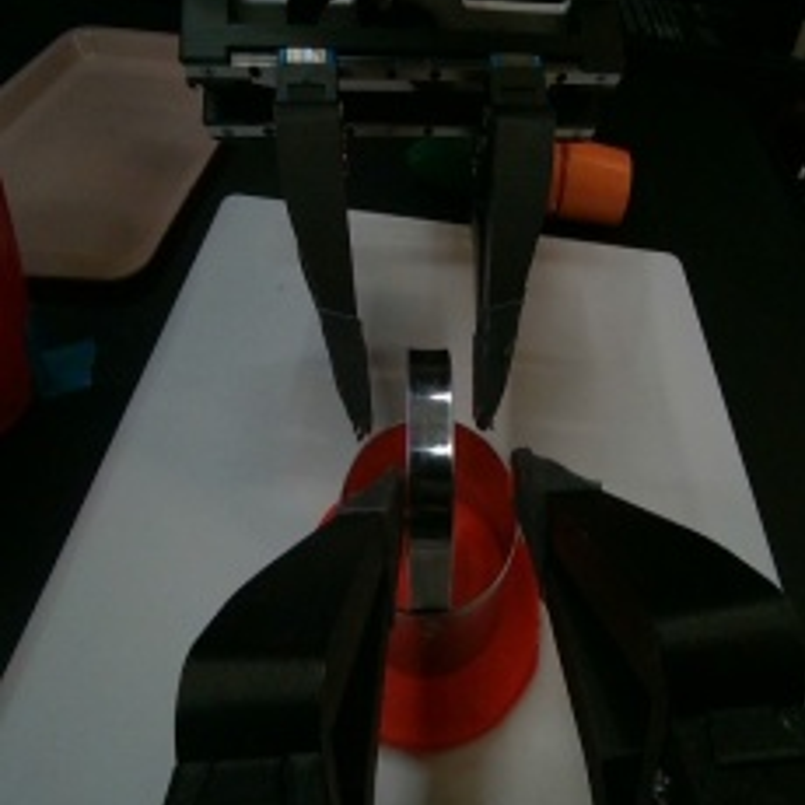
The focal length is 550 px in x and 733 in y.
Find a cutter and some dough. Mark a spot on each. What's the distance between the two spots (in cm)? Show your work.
Cutter: at (428, 470), depth ≈ 13.2 cm
Dough: at (453, 712), depth ≈ 17.7 cm
Offset in the image plane ≈ 6.4 cm
Depth offset = 17.7 - 13.2 = 4.5 cm
Total distance = sqrt(offset in the image plane^2 + depth offset^2) = sqrt(6.4^2 + 4.5^2) = 7.8 cm
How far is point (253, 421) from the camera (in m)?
0.241
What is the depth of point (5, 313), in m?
0.211
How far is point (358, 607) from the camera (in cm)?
8.9
